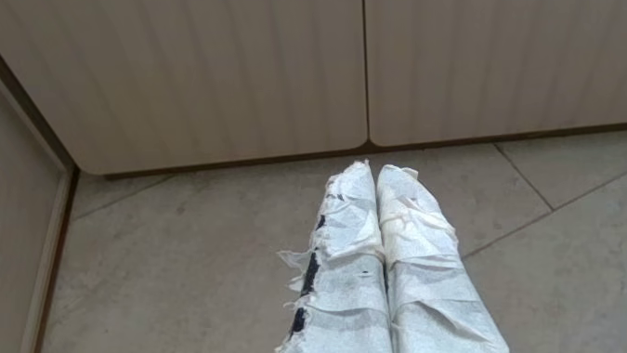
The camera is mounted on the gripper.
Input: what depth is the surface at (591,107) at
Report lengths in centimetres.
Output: 83.8 centimetres
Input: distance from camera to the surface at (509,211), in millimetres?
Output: 849 millimetres
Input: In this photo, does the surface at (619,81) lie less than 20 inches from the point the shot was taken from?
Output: nope
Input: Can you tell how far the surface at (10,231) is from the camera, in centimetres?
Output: 76.4 centimetres
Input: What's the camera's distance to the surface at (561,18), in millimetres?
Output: 704 millimetres
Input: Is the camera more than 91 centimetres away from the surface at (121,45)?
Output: nope
